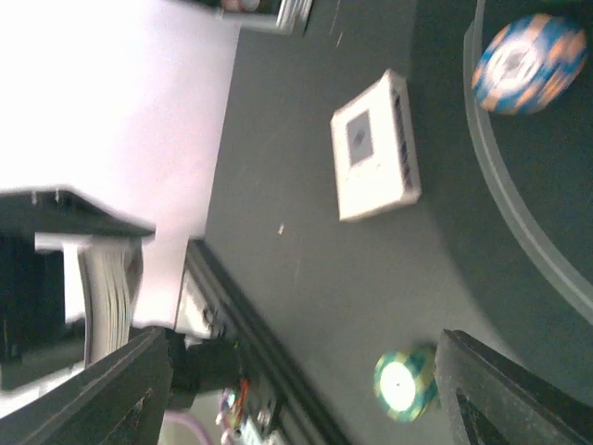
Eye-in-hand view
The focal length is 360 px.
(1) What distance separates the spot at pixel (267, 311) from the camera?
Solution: That's 0.432 metres.
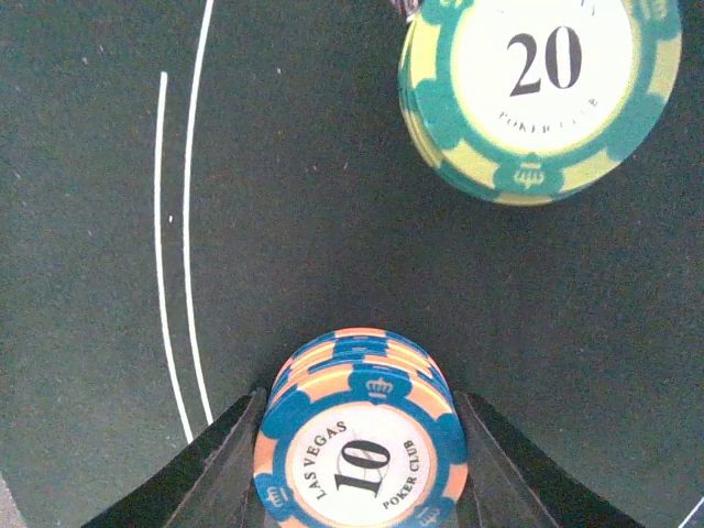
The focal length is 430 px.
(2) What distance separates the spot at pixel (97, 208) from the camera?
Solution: That's 0.085 metres.
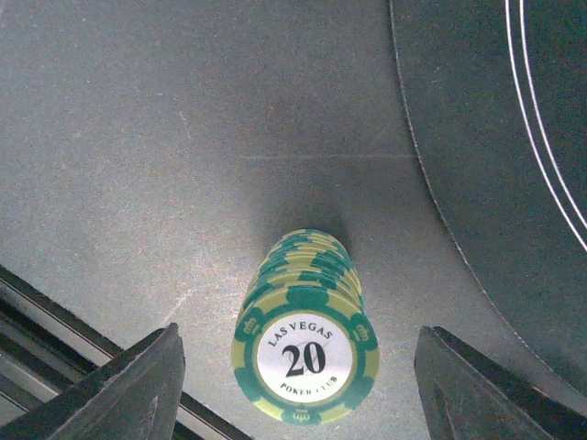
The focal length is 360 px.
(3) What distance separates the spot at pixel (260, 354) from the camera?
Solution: That's 0.096 metres.
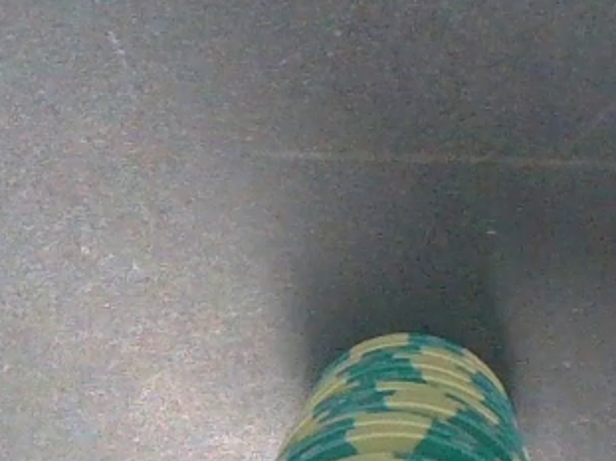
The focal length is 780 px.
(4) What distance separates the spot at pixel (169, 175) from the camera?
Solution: That's 0.142 metres.
